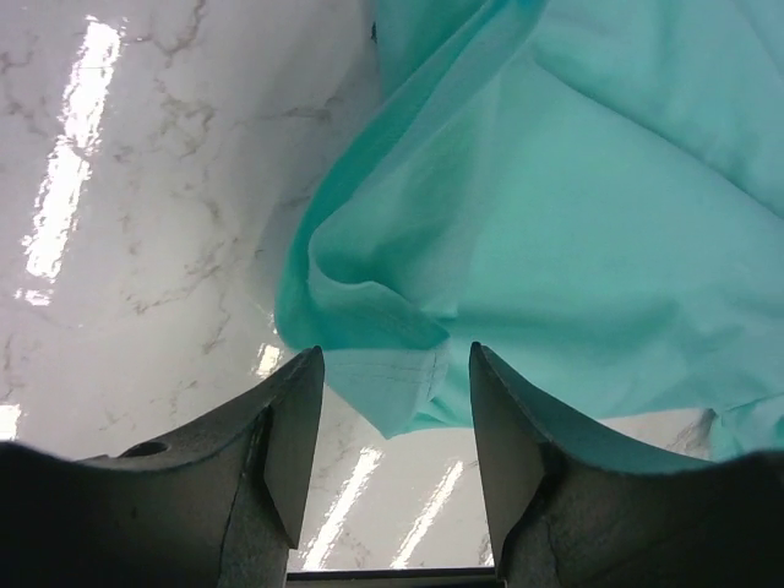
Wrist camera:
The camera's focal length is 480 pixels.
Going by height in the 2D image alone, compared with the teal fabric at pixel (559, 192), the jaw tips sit lower.
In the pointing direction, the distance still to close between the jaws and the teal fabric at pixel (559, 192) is 10.7 centimeters.
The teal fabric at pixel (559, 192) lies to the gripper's right.
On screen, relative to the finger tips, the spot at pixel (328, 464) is lower.
